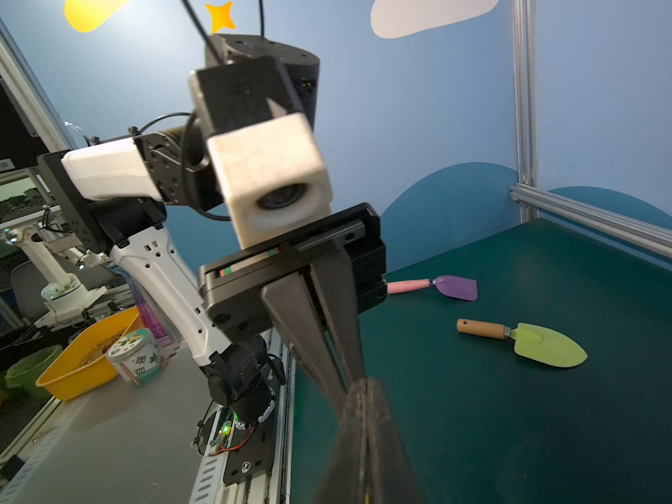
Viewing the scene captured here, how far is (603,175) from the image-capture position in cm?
53.5

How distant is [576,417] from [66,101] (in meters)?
1.00

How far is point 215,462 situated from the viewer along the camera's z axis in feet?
1.57

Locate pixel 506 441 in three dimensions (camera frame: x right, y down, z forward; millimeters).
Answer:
(218, 224, 356)

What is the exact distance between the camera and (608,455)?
0.31m

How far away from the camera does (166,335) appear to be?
2.540ft

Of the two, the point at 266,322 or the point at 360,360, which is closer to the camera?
the point at 360,360

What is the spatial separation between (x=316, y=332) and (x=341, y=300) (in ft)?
0.06

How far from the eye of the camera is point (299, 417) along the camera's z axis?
0.49 metres

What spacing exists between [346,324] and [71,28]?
0.78 m

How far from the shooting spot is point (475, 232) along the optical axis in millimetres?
791

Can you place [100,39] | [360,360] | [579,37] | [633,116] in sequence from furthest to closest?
[100,39]
[579,37]
[633,116]
[360,360]

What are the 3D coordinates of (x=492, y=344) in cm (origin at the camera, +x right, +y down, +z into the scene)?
(27.1, 14.7, 47.4)

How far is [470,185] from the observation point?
74.0cm

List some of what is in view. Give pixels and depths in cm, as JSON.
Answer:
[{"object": "wooden handle", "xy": [484, 329], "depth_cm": 48.0}]

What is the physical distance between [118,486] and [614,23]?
43.29 inches

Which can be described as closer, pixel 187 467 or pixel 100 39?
pixel 187 467

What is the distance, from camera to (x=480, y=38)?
23.78 inches
